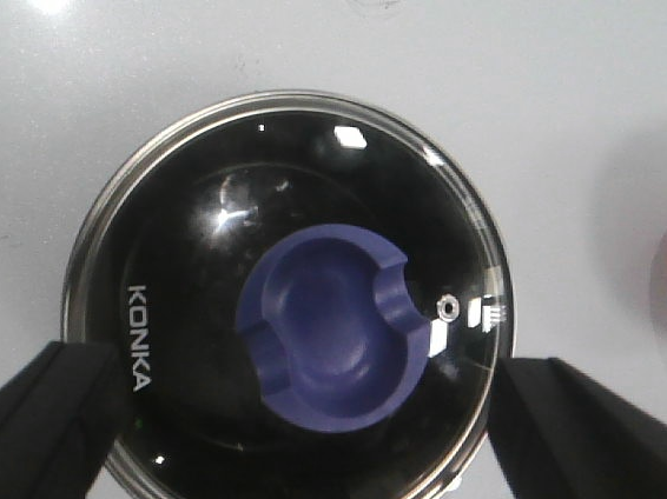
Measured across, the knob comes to 2.1 inches.
